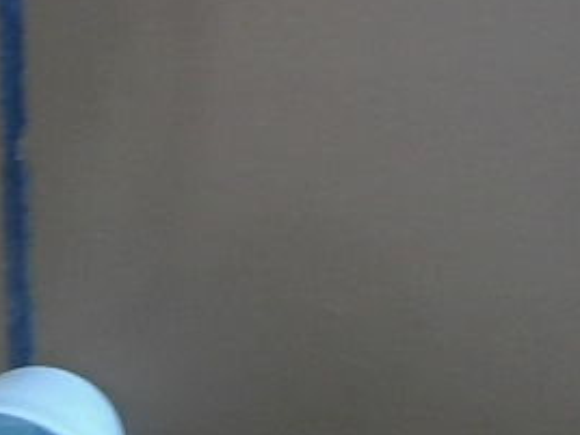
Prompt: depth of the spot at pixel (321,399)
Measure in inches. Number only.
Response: 13.9

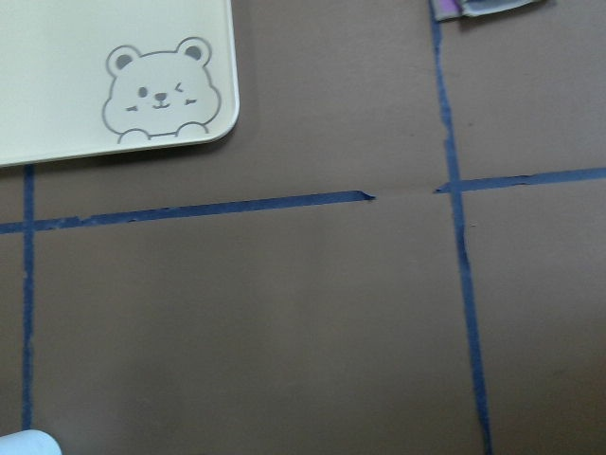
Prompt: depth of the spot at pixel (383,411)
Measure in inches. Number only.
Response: 14.8

